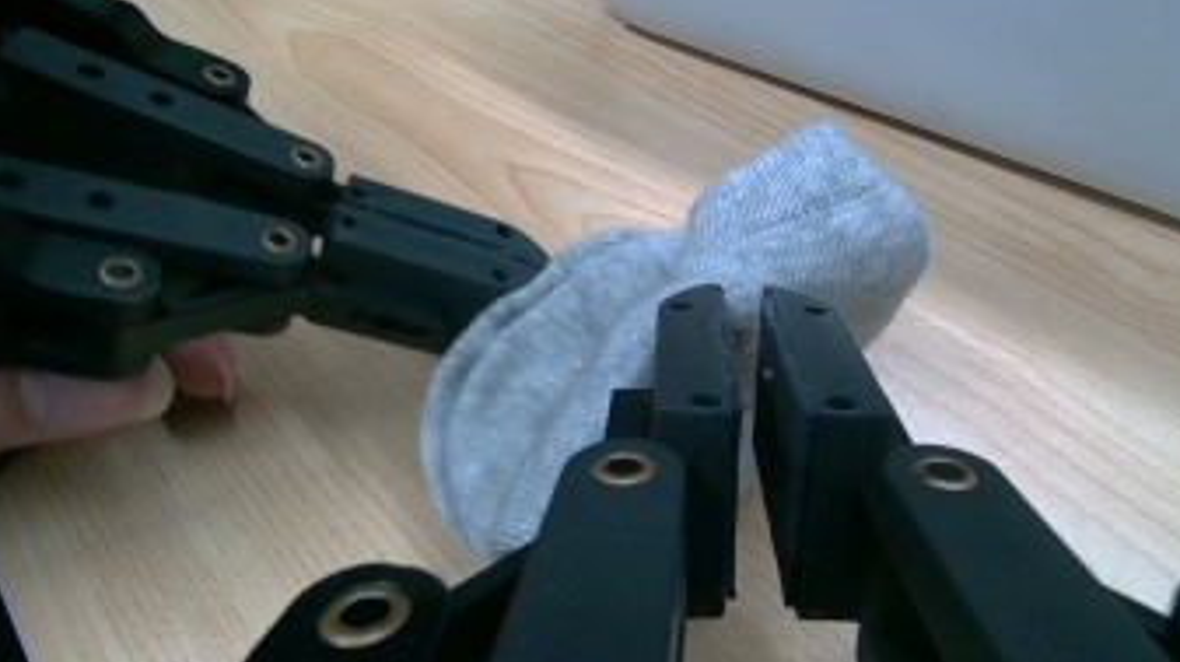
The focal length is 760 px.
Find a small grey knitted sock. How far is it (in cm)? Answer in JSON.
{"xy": [807, 225], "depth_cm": 11.1}
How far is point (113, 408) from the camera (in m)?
0.12
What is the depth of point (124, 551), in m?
0.15
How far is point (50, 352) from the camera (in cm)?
10.6
